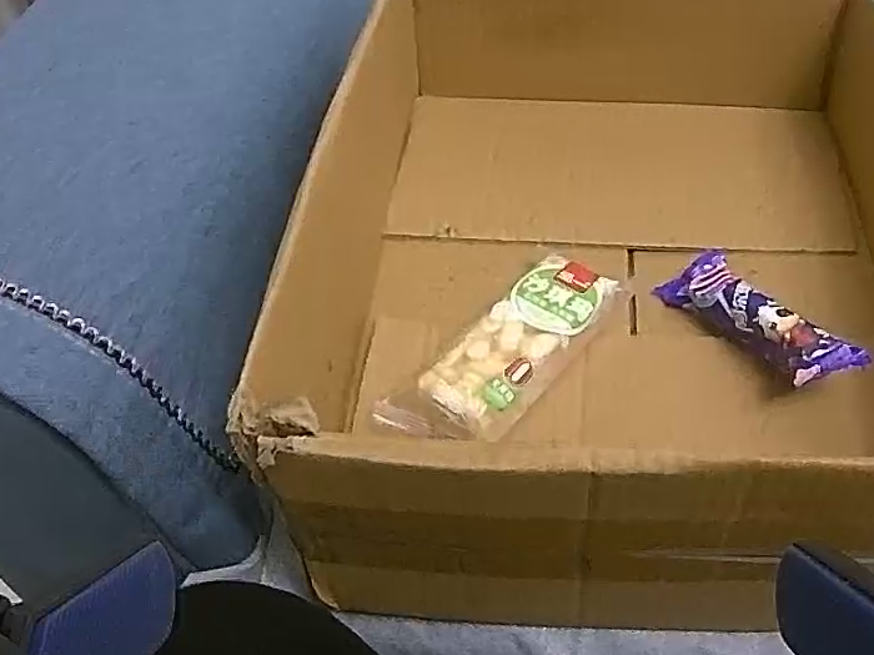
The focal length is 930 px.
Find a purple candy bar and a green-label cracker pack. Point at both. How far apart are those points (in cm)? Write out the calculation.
Purple candy bar: at (764, 332), depth: about 40.6 cm
Green-label cracker pack: at (502, 344), depth: about 41.2 cm
Gap across the image: about 11.8 cm
Depth gap = 41.2 - 40.6 = 0.6 cm
Total distance = sqrt(gap across the image^2 + depth gap^2) = sqrt(11.8^2 + 0.6^2) = 11.8 cm
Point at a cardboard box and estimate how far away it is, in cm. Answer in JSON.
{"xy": [633, 525], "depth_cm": 30.9}
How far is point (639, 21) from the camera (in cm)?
53.0
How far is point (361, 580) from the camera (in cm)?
36.8
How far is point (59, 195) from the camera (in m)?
0.352
